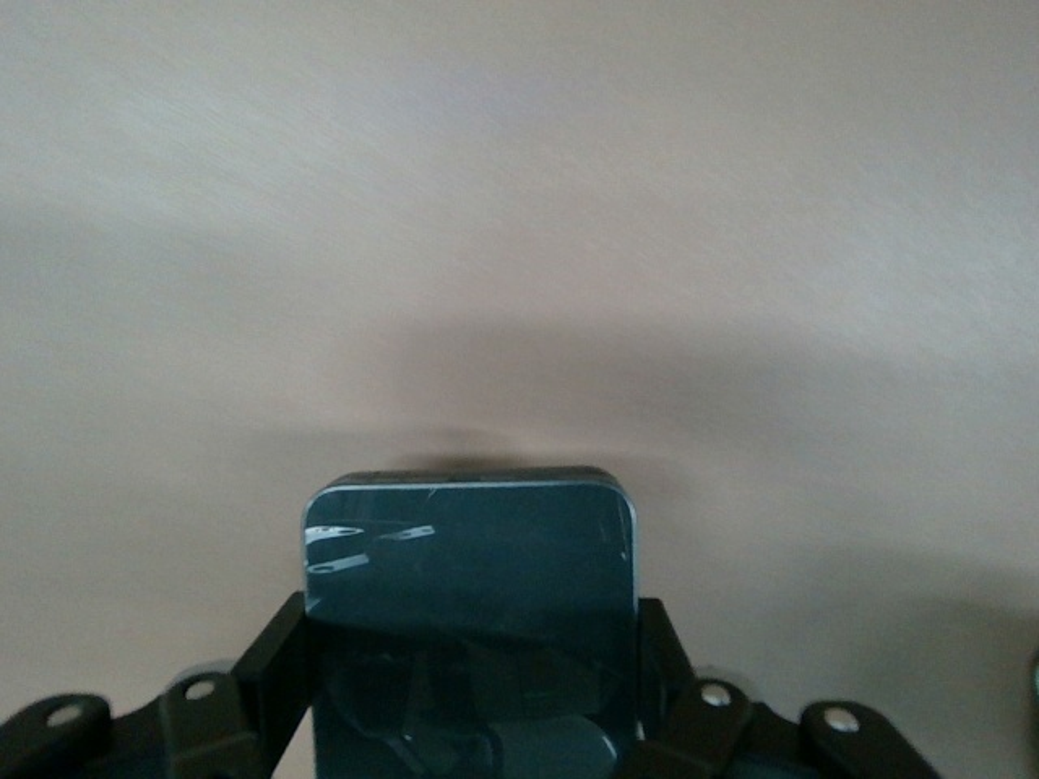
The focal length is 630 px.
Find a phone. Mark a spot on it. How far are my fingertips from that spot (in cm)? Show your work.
Where the fingertips would meet: at (482, 620), depth ~ 16.4 cm
Phone: at (474, 599), depth ~ 14.0 cm
Forward = object depth - fingertip depth = 14.0 - 16.4 = -2.4 cm
Right of the fingertips ~ 0.0 cm
Down from the fingertips ~ -1.3 cm
Distance = sqrt(forward**2 + right**2 + down**2) = sqrt((-2.4)**2 + 0.0**2 + (-1.3)**2) = 2.7 cm
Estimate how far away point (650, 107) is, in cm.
17.1
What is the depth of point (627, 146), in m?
0.173
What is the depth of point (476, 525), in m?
0.140
